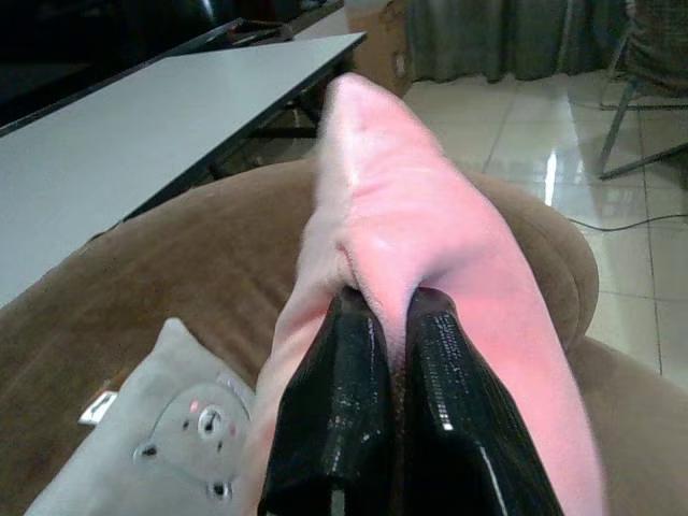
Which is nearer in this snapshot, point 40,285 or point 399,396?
point 399,396

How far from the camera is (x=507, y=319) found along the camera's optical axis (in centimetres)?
11.7

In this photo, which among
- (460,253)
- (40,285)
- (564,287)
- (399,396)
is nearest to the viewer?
(399,396)

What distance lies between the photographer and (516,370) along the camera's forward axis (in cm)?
10.8

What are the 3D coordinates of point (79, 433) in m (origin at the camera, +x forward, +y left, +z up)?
(0.366, 0.224, -0.147)

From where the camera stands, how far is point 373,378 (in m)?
0.07

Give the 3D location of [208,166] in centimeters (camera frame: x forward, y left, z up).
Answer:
(68.1, 21.5, 14.3)

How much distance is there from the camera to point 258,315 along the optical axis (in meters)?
0.50

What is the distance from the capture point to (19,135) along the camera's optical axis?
100.4 centimetres

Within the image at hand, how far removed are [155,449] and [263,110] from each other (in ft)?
2.03

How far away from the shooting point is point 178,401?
34.6cm

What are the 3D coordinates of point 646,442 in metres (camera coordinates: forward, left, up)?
(0.529, -0.363, -0.223)

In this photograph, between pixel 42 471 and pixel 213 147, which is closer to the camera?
pixel 42 471

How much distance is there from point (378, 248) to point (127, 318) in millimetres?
418

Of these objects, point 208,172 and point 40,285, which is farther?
point 208,172

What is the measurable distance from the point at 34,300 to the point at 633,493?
66.7cm

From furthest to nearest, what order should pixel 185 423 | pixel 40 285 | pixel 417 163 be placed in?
1. pixel 40 285
2. pixel 185 423
3. pixel 417 163

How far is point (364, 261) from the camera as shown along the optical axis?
3.39 inches

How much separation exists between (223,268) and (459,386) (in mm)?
458

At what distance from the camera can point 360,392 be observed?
0.206 feet

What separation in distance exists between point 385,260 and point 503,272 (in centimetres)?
5.4

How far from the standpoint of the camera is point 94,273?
46.1 centimetres

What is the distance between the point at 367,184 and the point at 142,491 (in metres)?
0.27
